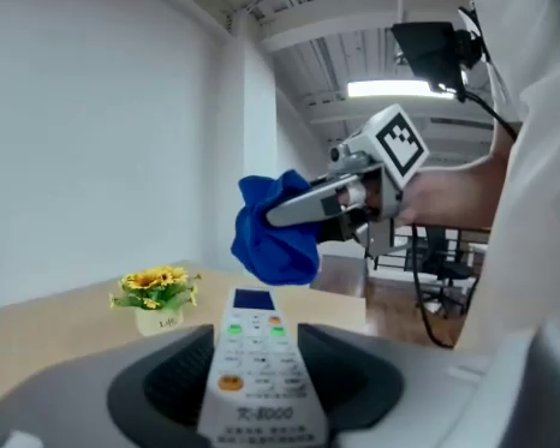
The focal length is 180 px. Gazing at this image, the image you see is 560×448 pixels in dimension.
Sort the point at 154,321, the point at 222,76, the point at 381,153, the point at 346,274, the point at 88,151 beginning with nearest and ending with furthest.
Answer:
the point at 381,153, the point at 154,321, the point at 88,151, the point at 222,76, the point at 346,274

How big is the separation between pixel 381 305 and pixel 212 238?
1.824m

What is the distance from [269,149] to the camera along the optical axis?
1.301 m

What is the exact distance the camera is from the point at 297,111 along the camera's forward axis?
2.216 metres

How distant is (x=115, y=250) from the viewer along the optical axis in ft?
1.895

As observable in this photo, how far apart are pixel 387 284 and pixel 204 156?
8.502 ft

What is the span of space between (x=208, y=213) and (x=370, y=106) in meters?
2.591

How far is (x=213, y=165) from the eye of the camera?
1089 millimetres

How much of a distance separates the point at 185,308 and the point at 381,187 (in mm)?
539

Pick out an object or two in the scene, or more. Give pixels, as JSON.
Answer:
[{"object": "remote control", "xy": [256, 371]}]

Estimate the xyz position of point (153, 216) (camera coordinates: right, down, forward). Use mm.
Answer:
(-607, -44, 742)

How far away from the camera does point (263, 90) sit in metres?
1.218

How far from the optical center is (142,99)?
0.631 meters

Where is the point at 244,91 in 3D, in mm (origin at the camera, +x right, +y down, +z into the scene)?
(-192, -851, 1017)

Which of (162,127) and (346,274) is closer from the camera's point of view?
(162,127)

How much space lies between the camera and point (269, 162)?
1.309 metres

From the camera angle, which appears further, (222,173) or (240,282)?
(222,173)

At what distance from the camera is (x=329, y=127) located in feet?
10.568
